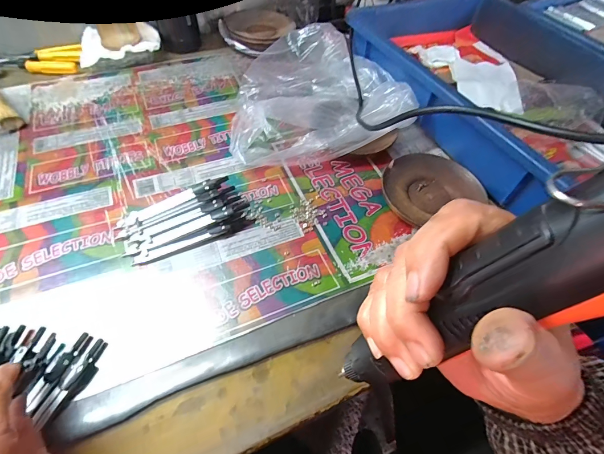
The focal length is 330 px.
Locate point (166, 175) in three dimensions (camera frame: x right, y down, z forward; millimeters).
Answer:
(-160, -60, 384)

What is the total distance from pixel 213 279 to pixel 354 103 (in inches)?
12.28

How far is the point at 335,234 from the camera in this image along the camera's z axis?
13.69 inches

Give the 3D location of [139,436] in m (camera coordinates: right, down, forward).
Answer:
(-0.117, 0.150, 0.233)

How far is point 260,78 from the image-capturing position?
1.606 ft

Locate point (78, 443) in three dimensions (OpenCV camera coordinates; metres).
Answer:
(-0.155, 0.150, 0.226)

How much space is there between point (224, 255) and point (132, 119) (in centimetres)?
25.8

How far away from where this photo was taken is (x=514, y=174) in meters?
0.33

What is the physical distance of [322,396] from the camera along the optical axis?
0.837 feet

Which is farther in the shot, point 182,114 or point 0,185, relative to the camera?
point 182,114

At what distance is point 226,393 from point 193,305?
83mm

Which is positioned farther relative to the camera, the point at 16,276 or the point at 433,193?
the point at 433,193

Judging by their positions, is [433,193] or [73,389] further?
[433,193]

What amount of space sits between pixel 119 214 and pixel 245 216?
13.5 centimetres

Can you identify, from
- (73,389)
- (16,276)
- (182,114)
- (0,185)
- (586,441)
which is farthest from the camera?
(182,114)

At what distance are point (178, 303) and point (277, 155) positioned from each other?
0.21 meters

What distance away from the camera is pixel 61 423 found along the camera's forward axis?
9.18 inches

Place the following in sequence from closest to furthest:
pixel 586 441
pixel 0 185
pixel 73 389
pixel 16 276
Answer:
pixel 586 441 → pixel 73 389 → pixel 16 276 → pixel 0 185

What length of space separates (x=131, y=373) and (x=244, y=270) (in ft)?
0.41

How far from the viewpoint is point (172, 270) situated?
317mm

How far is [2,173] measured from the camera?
37.3 centimetres

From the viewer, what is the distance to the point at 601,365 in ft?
0.65

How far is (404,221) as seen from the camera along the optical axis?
350 mm
